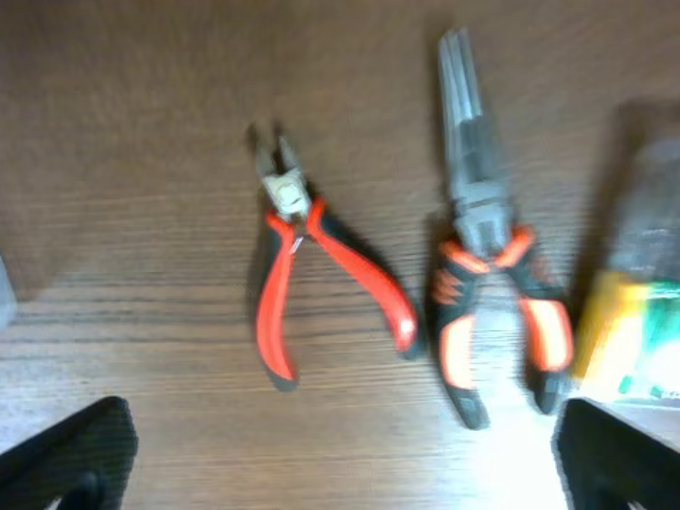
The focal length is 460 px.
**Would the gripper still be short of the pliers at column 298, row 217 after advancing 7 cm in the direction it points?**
yes

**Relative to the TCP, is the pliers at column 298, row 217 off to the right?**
no

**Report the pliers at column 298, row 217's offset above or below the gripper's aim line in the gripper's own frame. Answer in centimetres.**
up by 0.9 cm

